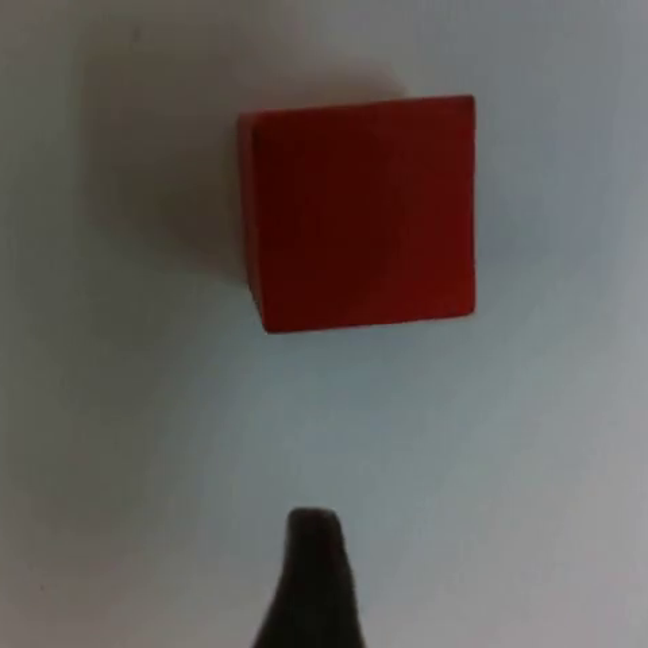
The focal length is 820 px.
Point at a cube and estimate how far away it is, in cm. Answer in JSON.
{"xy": [358, 192], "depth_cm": 18.7}
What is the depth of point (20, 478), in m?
0.253
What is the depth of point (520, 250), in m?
0.242
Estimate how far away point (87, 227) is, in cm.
23.7
